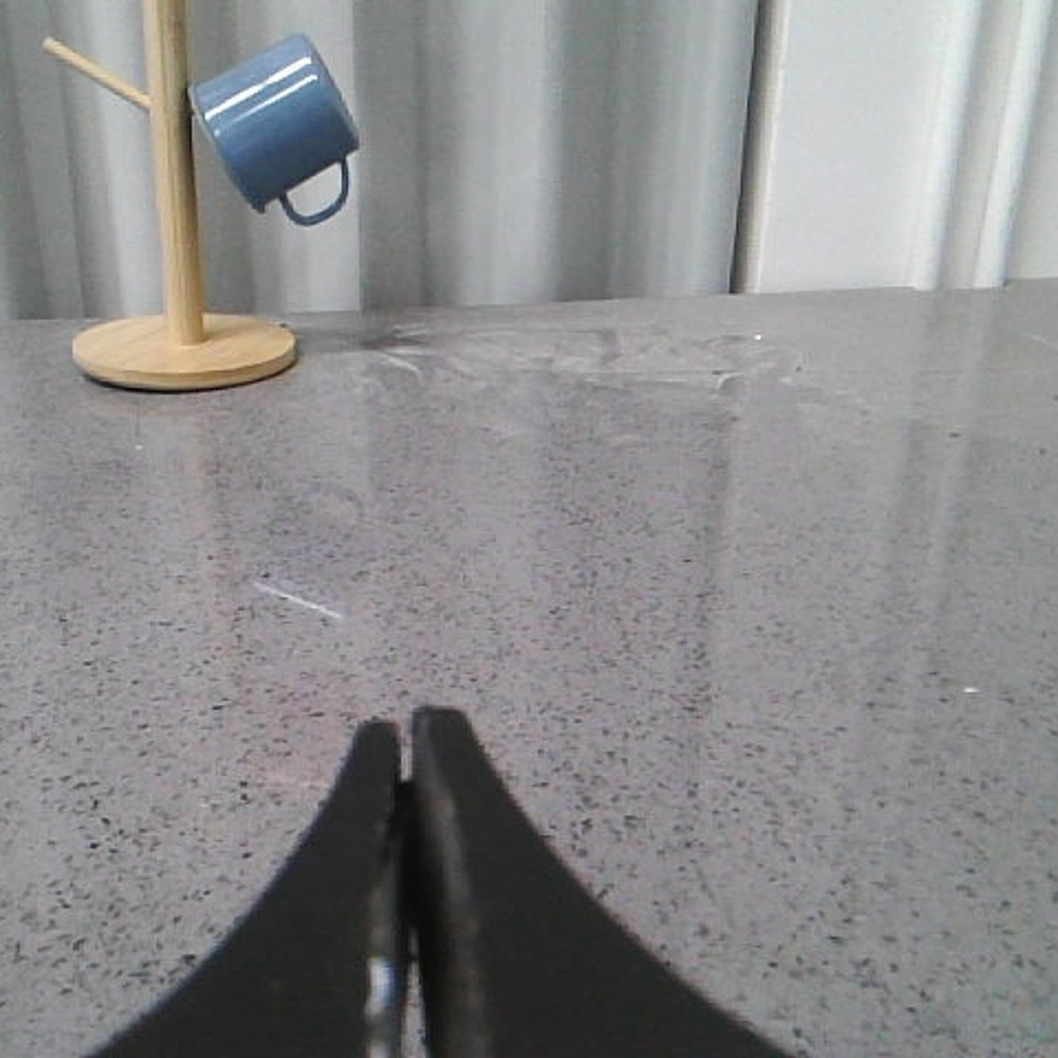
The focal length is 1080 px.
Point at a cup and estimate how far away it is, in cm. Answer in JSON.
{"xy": [272, 115], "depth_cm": 54.7}
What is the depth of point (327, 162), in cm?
57.8
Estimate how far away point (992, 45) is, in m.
0.713
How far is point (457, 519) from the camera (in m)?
0.422
